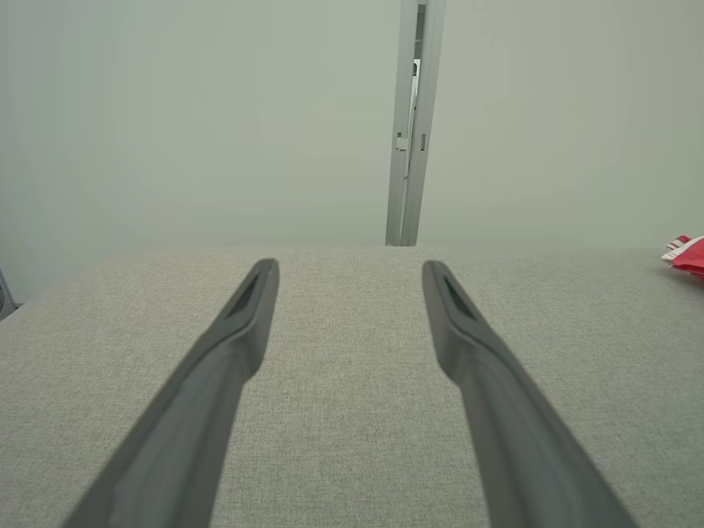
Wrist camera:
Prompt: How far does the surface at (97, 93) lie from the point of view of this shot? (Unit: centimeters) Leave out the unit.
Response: 68.7

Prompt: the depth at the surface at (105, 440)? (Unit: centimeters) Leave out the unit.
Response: 24.2

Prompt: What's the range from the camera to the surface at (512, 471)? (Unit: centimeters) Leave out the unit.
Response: 6.3

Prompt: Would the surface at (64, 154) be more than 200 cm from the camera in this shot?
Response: no

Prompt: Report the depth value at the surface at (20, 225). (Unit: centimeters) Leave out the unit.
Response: 80.2

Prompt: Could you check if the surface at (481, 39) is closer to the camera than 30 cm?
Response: no

